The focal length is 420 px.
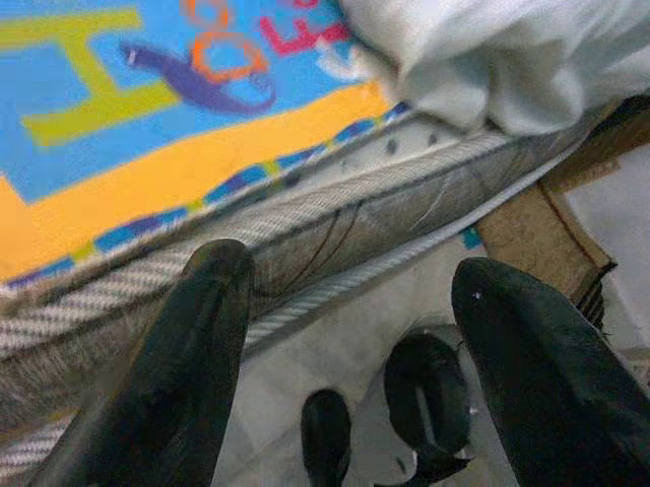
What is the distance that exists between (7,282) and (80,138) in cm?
4.6

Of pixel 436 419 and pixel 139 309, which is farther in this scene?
pixel 436 419

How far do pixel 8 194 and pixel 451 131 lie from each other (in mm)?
170

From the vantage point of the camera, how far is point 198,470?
0.221ft

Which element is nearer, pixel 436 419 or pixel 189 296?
pixel 189 296

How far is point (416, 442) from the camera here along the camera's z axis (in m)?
0.284

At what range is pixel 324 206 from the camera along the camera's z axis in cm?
15.2

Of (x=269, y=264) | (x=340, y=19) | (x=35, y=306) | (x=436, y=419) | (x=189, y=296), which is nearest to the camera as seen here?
(x=189, y=296)

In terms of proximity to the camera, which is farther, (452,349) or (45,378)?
(452,349)

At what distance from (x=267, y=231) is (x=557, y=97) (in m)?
0.164

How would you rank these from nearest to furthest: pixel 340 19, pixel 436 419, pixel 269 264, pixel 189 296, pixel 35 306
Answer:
pixel 189 296, pixel 35 306, pixel 269 264, pixel 340 19, pixel 436 419

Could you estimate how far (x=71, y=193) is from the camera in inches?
4.48

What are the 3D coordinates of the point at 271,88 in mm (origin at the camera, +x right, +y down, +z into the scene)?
(-21, -59, 157)

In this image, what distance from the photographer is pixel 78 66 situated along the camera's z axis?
0.413ft

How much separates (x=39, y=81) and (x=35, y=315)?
69 millimetres

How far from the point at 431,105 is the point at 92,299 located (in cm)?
14.0

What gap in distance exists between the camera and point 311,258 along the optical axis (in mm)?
163

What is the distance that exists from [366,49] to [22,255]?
0.150m

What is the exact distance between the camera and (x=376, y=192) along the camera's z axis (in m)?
0.166

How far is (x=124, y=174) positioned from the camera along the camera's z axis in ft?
0.402

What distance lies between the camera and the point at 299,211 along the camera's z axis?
0.476ft

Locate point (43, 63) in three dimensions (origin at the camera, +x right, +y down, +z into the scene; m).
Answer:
(-0.085, -0.053, 0.121)

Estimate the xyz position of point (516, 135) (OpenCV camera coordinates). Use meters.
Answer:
(0.099, -0.056, 0.213)
